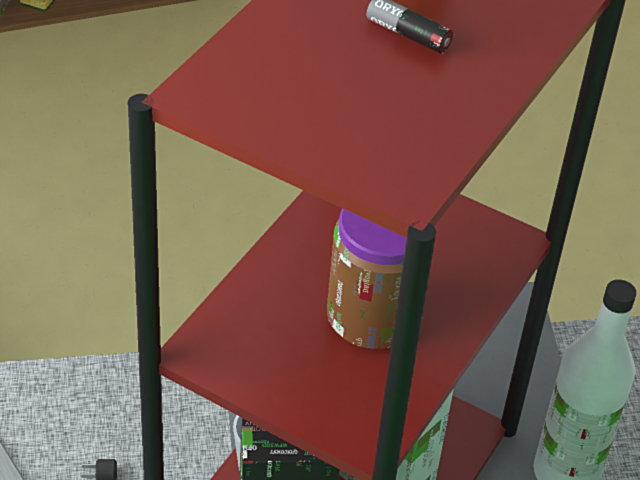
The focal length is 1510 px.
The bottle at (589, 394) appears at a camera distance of 1.54 m.
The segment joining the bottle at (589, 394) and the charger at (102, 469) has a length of 0.53 m.
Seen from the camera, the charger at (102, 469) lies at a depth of 1.64 m.
